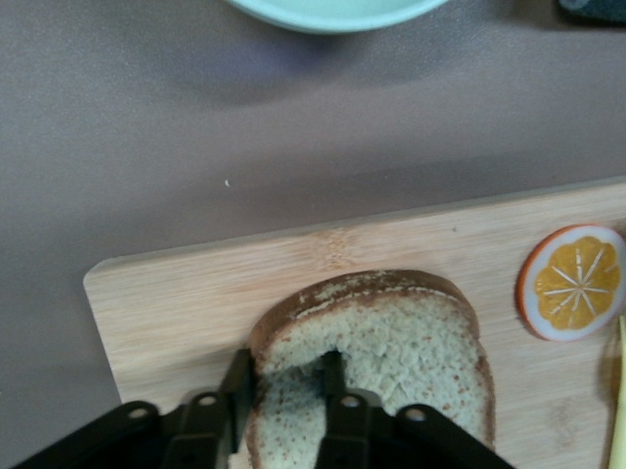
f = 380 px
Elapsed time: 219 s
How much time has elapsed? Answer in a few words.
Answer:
219 seconds
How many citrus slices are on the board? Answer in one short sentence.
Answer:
There is one citrus slice on the board.
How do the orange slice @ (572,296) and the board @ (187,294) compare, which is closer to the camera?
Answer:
board
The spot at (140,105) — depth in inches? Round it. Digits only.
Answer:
6
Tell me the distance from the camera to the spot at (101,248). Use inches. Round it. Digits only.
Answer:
6
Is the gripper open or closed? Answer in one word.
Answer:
Open
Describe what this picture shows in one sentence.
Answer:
A black gripper reaches over a slice of bread on a light wooden board, with a citrus slice to the right and part of a pale green round item at the top of the grey surface.
